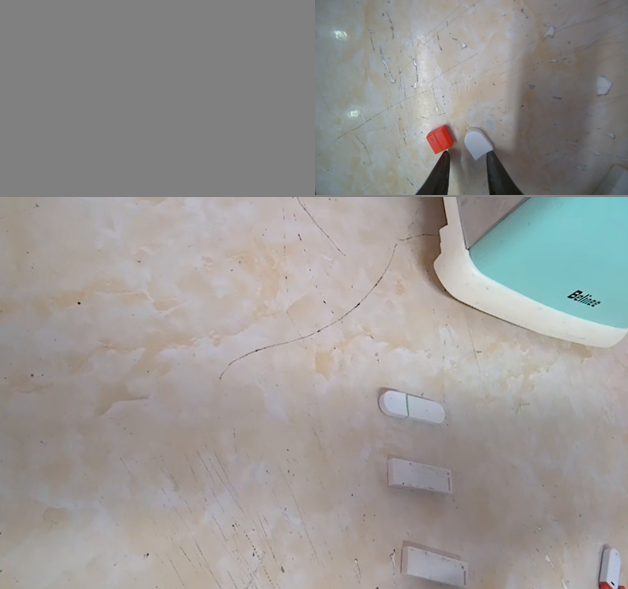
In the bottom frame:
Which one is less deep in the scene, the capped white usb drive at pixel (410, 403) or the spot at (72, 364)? the spot at (72, 364)
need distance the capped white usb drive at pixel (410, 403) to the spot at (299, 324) 9.9 centimeters
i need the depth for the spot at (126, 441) 24.1 centimeters
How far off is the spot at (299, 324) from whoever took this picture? 32.6 centimeters
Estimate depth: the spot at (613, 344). 51.9 centimeters
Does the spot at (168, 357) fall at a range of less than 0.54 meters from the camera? yes
